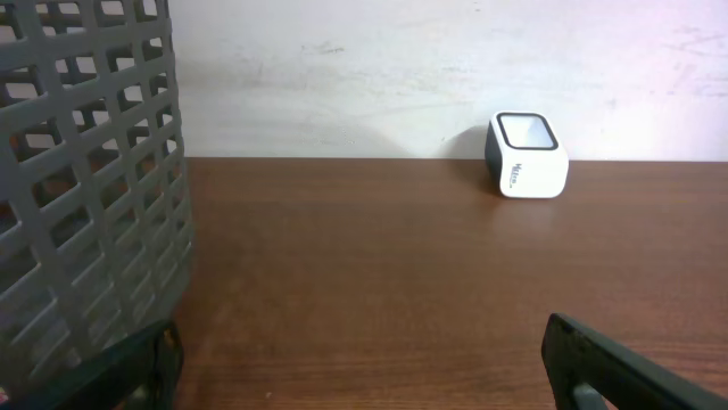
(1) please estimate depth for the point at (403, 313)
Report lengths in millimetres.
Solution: About 331 millimetres
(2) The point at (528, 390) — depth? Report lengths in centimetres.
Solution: About 27 centimetres
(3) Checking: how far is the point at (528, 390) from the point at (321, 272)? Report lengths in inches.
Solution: About 8 inches
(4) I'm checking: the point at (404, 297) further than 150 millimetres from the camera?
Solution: Yes
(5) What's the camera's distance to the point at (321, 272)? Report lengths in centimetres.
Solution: About 38 centimetres
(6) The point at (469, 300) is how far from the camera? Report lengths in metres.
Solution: About 0.35 metres
